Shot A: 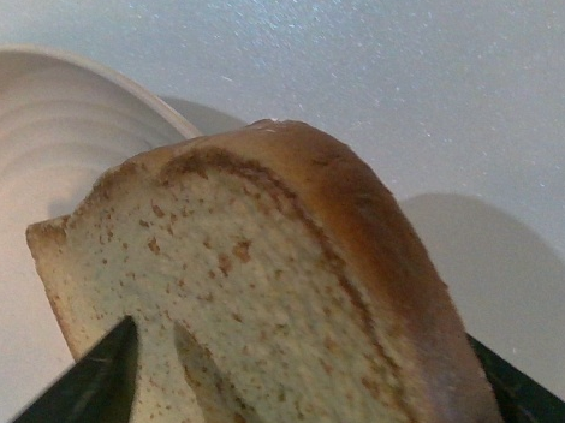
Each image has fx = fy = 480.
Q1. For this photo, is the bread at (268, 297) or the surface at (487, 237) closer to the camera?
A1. Should be the bread at (268, 297).

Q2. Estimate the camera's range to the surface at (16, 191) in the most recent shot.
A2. It's roughly 7.3 inches from the lens.

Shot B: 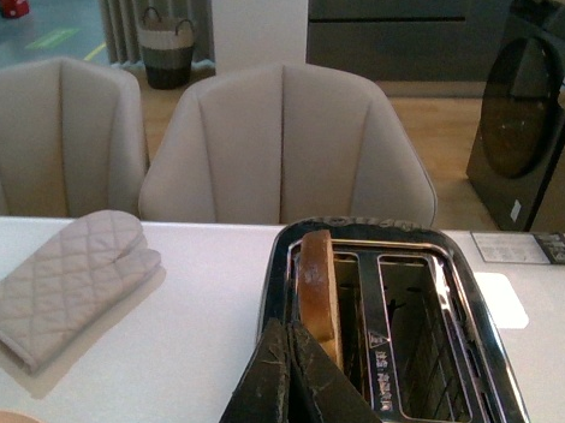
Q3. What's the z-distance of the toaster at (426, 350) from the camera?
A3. Roughly 14.4 inches.

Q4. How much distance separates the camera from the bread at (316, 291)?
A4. Maybe 11.4 inches.

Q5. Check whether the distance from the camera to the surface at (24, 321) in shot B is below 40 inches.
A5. Yes

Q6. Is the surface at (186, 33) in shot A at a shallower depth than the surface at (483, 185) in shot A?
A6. No

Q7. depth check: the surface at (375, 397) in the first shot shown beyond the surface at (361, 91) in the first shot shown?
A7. No

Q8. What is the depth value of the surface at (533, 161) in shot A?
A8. Depth: 4.8 inches.

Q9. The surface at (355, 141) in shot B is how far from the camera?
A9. That's 34.2 inches.

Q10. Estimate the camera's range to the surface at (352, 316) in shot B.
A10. 15.1 inches from the camera.

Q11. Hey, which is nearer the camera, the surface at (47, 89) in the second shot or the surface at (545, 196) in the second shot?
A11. The surface at (47, 89) in the second shot is closer.

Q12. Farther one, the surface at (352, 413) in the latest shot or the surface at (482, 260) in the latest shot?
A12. The surface at (482, 260) in the latest shot, I'd say.

